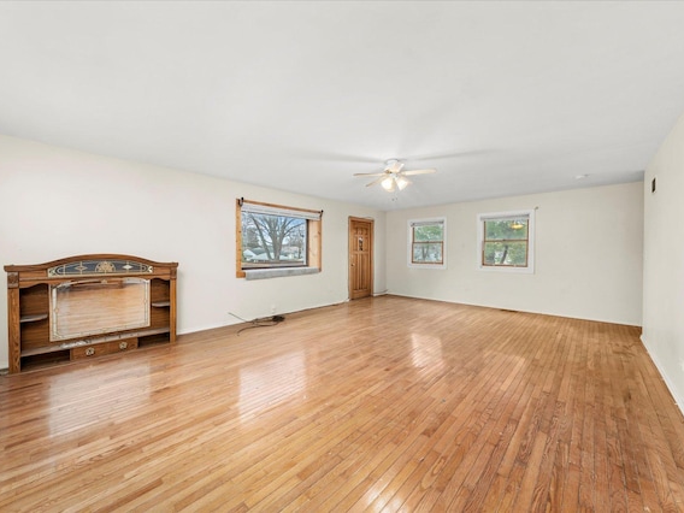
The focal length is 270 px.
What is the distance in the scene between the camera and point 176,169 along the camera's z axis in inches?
156

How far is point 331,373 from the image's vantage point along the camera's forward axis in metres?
2.70

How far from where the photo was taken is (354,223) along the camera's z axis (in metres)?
6.84

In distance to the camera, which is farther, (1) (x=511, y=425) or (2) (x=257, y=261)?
(2) (x=257, y=261)

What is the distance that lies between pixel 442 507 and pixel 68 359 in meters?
3.96

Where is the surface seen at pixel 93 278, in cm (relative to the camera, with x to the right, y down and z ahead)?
(-279, 25, 314)

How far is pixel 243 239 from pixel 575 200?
6.03m

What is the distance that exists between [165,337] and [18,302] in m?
1.44

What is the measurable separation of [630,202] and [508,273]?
2164 mm

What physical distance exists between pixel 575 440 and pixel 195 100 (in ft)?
11.7

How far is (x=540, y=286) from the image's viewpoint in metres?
5.22

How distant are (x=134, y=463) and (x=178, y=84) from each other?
7.86ft

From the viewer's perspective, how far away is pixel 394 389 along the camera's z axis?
93.6 inches

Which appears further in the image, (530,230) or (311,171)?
(530,230)

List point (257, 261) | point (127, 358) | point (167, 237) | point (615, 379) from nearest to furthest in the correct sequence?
point (615, 379), point (127, 358), point (167, 237), point (257, 261)

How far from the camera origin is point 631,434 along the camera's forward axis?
1762mm

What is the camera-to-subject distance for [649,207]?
3.38m

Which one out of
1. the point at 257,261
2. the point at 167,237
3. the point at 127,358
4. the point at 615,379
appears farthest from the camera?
the point at 257,261

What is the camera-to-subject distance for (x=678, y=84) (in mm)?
1799

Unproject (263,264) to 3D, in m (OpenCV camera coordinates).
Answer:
(-1.50, 0.15, 5.28)

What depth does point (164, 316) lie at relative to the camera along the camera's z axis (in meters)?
3.75

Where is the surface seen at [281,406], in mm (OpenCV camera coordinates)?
(-471, 1175, 2150)

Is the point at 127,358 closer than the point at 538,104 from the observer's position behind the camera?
No
